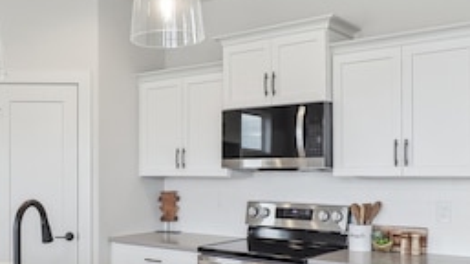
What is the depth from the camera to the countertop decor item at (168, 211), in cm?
482.0
